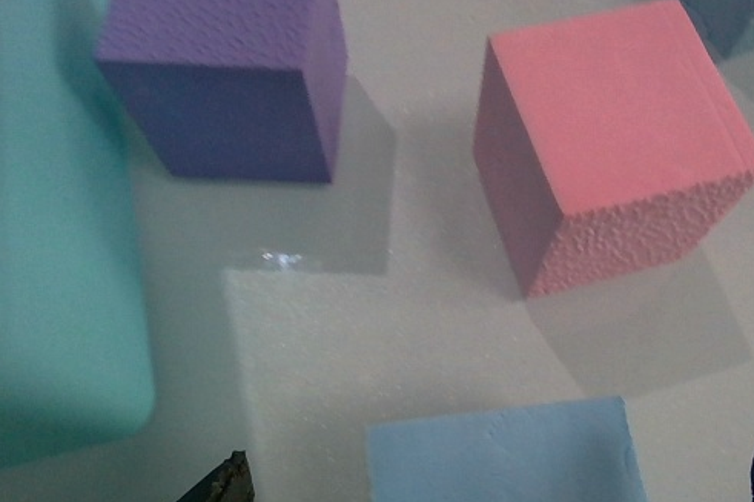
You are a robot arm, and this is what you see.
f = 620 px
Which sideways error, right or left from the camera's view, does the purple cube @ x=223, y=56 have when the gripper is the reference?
left
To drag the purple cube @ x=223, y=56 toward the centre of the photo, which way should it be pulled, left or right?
right
